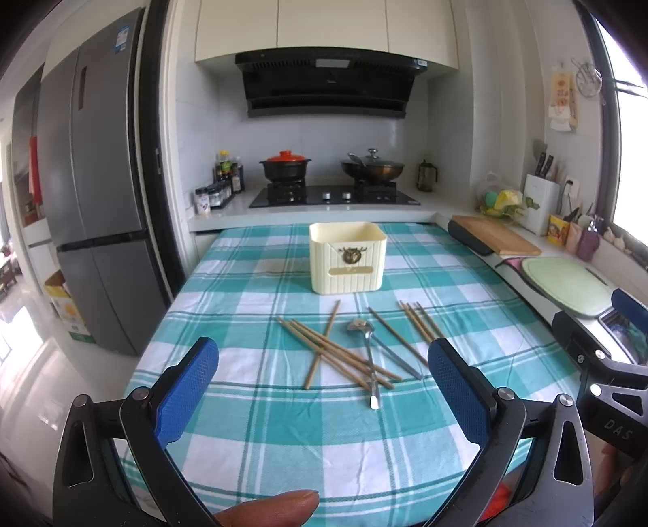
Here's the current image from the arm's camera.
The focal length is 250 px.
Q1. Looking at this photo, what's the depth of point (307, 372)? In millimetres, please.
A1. approx. 370 mm

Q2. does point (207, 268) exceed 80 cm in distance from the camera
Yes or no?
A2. no

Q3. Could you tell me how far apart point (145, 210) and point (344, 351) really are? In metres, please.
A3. approx. 0.91 m

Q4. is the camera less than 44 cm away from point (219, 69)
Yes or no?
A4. no

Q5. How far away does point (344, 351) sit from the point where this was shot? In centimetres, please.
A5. approx. 41 cm

